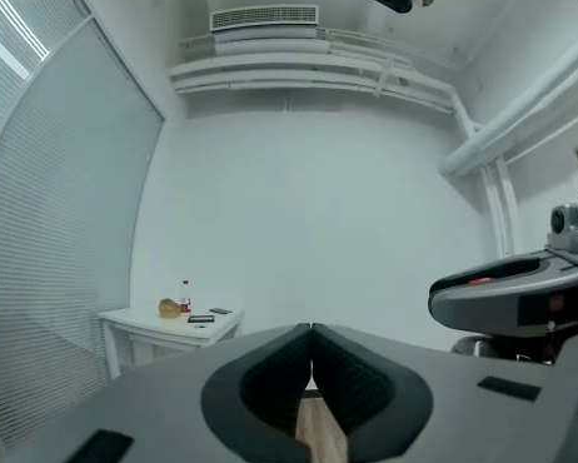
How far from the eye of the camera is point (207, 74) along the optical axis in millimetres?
1427

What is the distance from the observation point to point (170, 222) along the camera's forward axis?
1536 mm

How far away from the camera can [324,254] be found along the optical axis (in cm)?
144.8

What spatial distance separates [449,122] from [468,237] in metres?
1.472

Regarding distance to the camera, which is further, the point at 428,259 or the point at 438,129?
the point at 438,129

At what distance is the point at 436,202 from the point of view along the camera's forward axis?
1.493 meters

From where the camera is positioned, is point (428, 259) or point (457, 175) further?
point (457, 175)

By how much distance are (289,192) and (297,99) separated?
1.100 meters

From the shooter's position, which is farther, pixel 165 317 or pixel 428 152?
pixel 428 152

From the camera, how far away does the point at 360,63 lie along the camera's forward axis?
122.7cm

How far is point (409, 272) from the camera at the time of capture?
1.389 m

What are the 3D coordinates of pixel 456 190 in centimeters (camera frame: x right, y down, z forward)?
(172.7, -42.8, 150.9)

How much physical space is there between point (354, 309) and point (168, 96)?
2504mm

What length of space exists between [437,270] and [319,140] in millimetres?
1620

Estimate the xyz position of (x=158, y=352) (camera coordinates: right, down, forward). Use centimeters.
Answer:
(-115.3, 103.6, 132.3)

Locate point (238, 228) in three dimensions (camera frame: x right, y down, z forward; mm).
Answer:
(-409, -25, 1510)

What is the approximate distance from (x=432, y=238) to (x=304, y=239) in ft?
3.840

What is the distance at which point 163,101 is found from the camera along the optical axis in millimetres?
1370

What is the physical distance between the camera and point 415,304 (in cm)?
133.3

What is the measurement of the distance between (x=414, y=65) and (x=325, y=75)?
1132 mm

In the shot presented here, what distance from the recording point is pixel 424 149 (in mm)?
1602

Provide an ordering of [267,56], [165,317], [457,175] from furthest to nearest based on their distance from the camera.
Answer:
1. [457,175]
2. [267,56]
3. [165,317]

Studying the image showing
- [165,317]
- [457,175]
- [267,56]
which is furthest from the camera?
[457,175]
